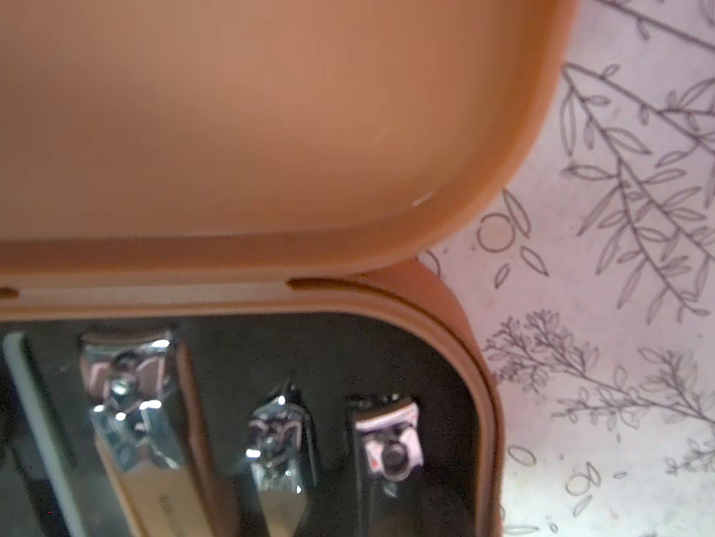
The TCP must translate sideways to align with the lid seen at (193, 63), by 3.0 centimeters to the left.
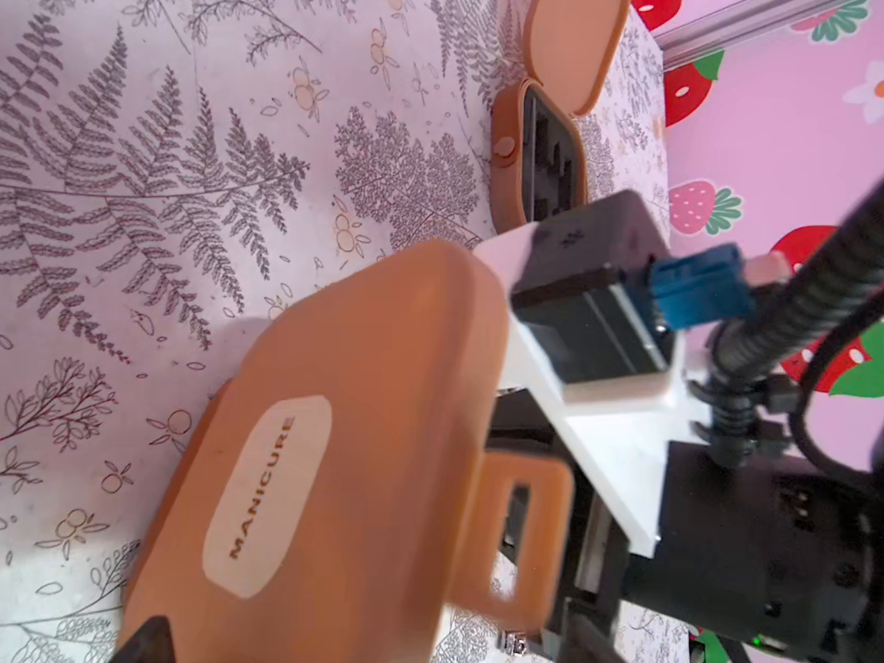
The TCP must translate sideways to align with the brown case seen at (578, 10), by 14.9 centimeters to the right.
